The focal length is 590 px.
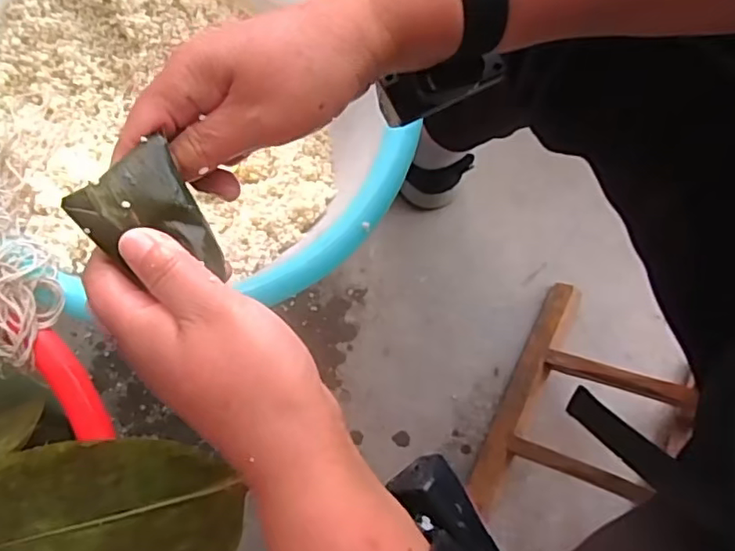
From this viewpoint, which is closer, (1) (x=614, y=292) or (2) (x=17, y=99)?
(2) (x=17, y=99)

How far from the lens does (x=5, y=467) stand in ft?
1.158

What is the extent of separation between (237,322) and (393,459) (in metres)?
0.573

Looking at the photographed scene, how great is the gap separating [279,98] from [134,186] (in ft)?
0.247

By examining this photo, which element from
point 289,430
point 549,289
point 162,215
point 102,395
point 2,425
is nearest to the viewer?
point 289,430

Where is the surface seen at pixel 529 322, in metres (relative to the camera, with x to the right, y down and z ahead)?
(0.208, 0.061, 0.838)

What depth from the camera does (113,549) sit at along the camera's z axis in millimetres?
326

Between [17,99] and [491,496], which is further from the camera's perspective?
[491,496]

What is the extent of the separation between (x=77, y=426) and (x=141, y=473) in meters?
0.050

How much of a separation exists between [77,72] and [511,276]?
60.6 centimetres

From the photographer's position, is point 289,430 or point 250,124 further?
point 250,124

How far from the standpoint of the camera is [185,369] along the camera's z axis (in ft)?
0.739

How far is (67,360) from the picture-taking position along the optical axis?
0.343 metres

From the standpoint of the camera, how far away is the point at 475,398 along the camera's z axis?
81.0 centimetres

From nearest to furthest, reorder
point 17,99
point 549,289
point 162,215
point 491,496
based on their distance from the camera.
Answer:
point 162,215 → point 17,99 → point 491,496 → point 549,289

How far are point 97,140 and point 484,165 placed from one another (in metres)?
0.533

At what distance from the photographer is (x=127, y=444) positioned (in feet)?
1.081

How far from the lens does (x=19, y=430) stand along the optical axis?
0.387 meters

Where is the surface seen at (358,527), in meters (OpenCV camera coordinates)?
(-0.005, 0.092, 0.224)

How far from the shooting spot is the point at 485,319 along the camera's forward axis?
82.0cm

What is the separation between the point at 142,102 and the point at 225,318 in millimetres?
107

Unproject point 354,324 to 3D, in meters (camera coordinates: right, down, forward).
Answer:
(-0.020, 0.062, 0.767)

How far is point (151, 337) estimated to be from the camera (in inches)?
9.14
